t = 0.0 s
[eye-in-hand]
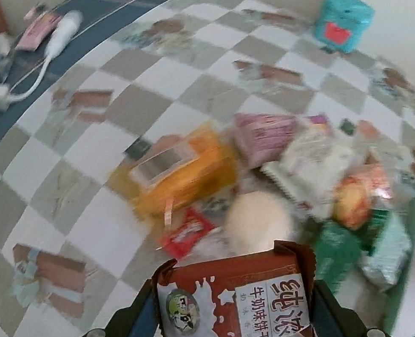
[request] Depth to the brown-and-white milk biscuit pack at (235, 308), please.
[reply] 9.4 centimetres.
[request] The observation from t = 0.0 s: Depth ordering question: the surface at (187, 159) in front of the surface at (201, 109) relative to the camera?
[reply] Yes.
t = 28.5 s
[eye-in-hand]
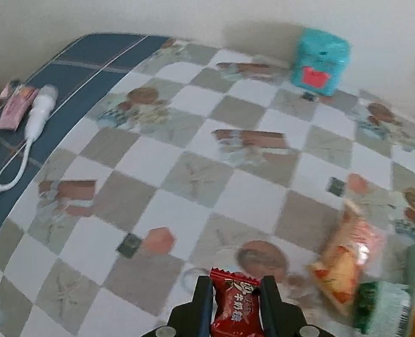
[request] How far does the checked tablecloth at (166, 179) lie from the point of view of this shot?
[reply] 29.6 centimetres.
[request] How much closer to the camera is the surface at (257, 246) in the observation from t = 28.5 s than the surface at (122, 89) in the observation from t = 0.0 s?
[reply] 5.6 centimetres.
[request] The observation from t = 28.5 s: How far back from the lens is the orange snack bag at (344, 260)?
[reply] 19.8 centimetres.
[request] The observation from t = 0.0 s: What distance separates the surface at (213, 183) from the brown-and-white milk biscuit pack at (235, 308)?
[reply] 13.3 centimetres.
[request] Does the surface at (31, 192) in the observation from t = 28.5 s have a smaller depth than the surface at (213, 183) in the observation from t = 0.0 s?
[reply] No.
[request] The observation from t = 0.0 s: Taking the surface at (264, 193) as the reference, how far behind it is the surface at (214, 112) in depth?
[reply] 8.6 centimetres.
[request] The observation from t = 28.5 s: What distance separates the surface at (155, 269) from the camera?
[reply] 23.5 centimetres.
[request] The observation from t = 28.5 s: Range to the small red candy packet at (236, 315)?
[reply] 9.5 centimetres.
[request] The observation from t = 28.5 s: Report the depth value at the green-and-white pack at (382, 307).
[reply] 16.8 centimetres.
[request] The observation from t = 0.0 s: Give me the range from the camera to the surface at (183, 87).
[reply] 30.4 centimetres.
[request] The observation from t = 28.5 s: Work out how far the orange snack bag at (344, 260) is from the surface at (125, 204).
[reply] 23.1 centimetres.
